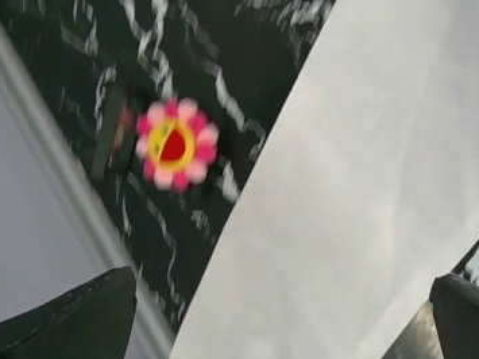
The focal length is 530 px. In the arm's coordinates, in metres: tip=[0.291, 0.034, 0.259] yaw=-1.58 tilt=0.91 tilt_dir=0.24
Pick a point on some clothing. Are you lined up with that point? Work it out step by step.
Clothing: pixel (396, 162)
Going straight down, the gripper lands at: (388, 251)
Error right in the image ≈ 0.004 m
Error up in the image ≈ 0.064 m
Image right, in the arm's axes = (cos(yaw), sin(yaw)) = (cos(-1.58), sin(-1.58)) = (-0.009, -1.000)
Image up, in the arm's axes = (-sin(yaw), cos(yaw)) = (1.000, -0.009)
Move = error right × image right + error up × image up = 0.004 × (-0.009, -1.000) + 0.064 × (1.000, -0.009) = (0.064, -0.005) m
Goal = tip + move = (0.291, 0.034) + (0.064, -0.005) = (0.355, 0.029) m
Length of the move = √(0.064² + (-0.005)²) = 0.064 m
Lined up (within 0.02 m)? 0.064 ≥ 0.02, so no
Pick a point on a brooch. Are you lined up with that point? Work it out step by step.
Brooch: pixel (176, 143)
Going straight down, the gripper lands at: (388, 251)
Error right in the image ≈ -0.157 m
Error up in the image ≈ 0.079 m
Image right, in the arm's axes = (cos(yaw), sin(yaw)) = (cos(-1.58), sin(-1.58)) = (-0.009, -1.000)
Image up, in the arm's axes = (-sin(yaw), cos(yaw)) = (1.000, -0.009)
Move = error right × image right + error up × image up = -0.157 × (-0.009, -1.000) + 0.079 × (1.000, -0.009) = (0.080, 0.156) m
Goal = tip + move = (0.291, 0.034) + (0.080, 0.156) = (0.371, 0.190) m
Length of the move = √(0.080² + 0.156²) = 0.175 m
Lined up (within 0.02 m)? 0.175 ≥ 0.02, so no
